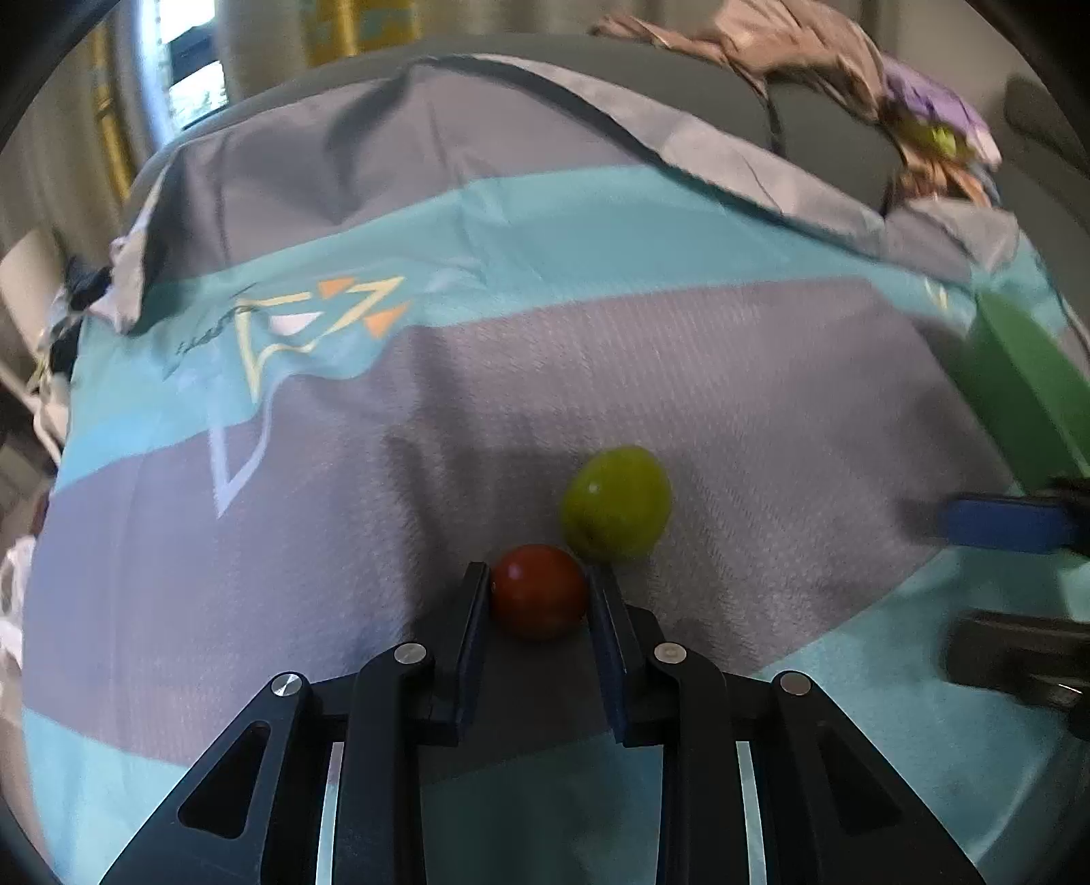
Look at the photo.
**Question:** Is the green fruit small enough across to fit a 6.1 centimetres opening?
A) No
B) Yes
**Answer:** B)

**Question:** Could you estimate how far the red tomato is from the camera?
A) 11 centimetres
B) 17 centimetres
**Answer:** A)

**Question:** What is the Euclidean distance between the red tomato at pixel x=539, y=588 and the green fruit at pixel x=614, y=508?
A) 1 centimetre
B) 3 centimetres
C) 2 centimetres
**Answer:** B)

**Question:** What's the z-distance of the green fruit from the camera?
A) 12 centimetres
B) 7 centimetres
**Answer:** A)

